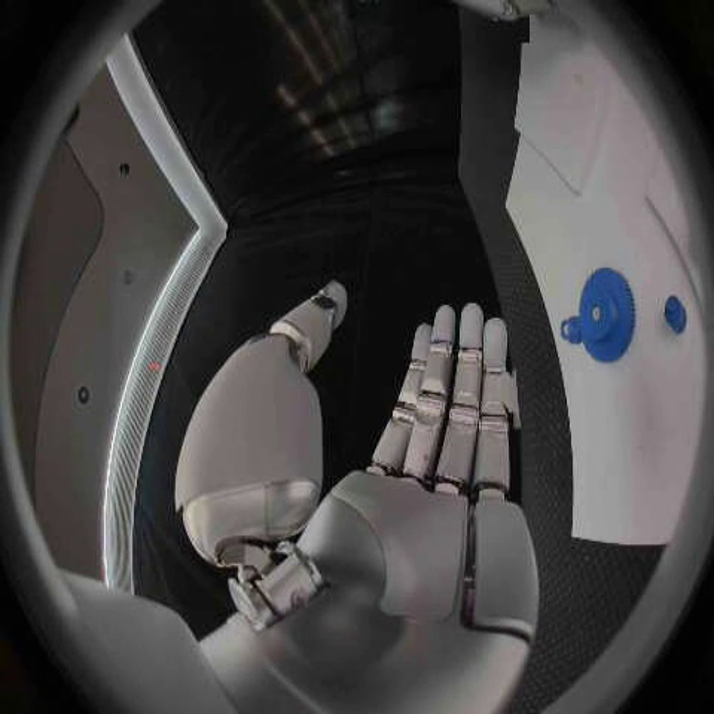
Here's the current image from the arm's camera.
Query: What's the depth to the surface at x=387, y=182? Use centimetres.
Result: 100.8 cm.
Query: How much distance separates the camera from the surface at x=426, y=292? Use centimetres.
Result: 72.6 cm.
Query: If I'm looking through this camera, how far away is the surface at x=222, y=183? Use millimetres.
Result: 1053 mm.
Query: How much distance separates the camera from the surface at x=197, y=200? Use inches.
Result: 40.4 in.
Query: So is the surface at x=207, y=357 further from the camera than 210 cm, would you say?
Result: No.
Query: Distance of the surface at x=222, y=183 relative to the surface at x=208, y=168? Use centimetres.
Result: 15.5 cm.
